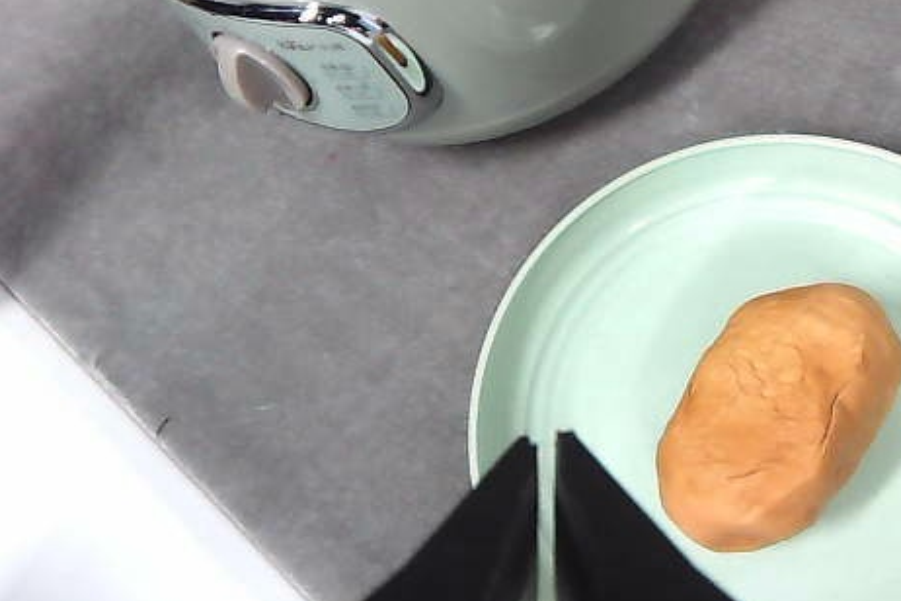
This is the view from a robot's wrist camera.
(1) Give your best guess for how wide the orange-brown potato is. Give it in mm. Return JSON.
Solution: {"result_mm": 53}
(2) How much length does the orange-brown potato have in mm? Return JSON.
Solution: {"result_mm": 88}
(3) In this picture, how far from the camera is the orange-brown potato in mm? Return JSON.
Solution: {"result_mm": 248}
